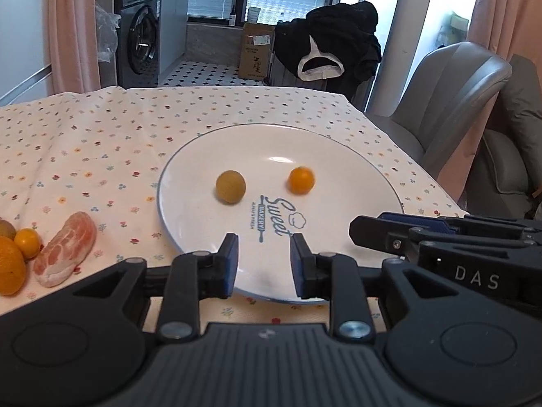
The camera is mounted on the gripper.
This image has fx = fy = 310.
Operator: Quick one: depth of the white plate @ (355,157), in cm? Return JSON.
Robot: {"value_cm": 30.5}
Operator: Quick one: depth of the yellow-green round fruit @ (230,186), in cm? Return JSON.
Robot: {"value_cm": 25.8}
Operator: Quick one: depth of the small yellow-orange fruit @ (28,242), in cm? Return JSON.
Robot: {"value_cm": 18.0}
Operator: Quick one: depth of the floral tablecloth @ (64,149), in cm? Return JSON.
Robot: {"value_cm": 28.9}
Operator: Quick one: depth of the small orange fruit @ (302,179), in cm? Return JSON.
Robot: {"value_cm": 28.4}
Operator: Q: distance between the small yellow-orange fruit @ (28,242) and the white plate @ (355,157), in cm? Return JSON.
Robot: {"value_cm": 31.3}
